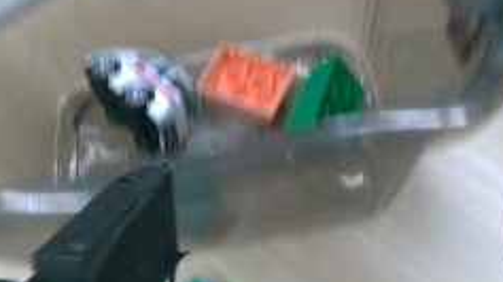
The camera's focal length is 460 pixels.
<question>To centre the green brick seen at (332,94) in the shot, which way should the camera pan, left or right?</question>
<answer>right</answer>
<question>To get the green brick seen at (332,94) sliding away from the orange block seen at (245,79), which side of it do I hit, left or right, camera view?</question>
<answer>left</answer>
